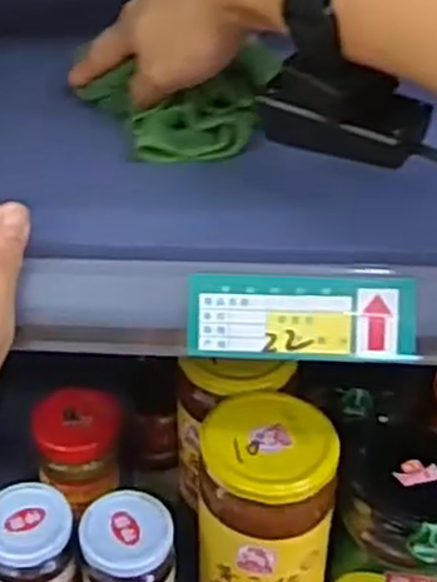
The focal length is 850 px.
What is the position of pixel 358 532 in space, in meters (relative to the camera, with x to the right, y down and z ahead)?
(0.085, 0.148, 0.550)

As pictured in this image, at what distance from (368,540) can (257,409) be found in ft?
0.334

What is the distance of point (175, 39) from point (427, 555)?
34.1cm

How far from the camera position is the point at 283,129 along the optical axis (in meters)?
0.377

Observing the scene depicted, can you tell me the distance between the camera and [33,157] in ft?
1.560

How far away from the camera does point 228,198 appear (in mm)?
460

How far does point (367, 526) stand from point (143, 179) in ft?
0.832

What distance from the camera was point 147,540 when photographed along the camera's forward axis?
0.545 meters

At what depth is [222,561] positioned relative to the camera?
22.20 inches

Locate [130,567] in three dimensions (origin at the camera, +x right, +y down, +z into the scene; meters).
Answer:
(-0.056, 0.171, 0.539)

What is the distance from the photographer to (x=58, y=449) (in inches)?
24.90

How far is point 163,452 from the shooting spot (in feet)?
2.335

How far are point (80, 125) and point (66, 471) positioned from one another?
0.290m

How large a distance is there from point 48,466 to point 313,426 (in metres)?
0.228

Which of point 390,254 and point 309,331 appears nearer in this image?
point 309,331

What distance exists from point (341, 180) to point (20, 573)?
326 millimetres

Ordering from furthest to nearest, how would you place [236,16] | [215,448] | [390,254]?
[215,448], [390,254], [236,16]

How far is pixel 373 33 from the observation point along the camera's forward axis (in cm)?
31.5

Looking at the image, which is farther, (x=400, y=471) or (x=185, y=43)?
(x=400, y=471)

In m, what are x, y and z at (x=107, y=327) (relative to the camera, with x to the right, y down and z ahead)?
(-0.069, 0.022, 0.519)

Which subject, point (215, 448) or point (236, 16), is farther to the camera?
point (215, 448)

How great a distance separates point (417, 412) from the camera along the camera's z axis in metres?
0.639

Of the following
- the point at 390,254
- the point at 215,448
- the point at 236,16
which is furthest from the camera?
the point at 215,448
